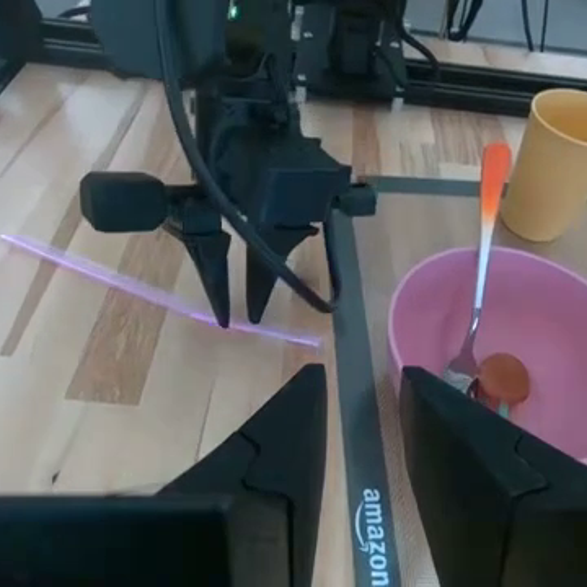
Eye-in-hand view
Where does the pink bowl located at (550, 323) sit, left or right, with respect to the gripper?
Answer: right
In 3D, how far are the fingertips from the yellow cup located at (582, 147), in metres? Just the number.
Answer: 0.349
Could you work out how far sideways the hand needs to shift to line up with the fork located at (493, 173), in metres? Just the number. Count left as positive.
Answer: -0.104
I want to point straight at the fork located at (493, 173). In my camera view, up or down?
Answer: up
The gripper tips — how far from the straw located at (101, 274), in metres? Just the number.
Answer: 0.335
Along the direction of approach, how far does the fork located at (493, 173) lie ahead of the tips, in metres? Just the number.
Answer: 0.252
How far must I push the gripper forward so the fingertips line up with the pink bowl located at (550, 323), in metres? Just the number.
Answer: 0.227
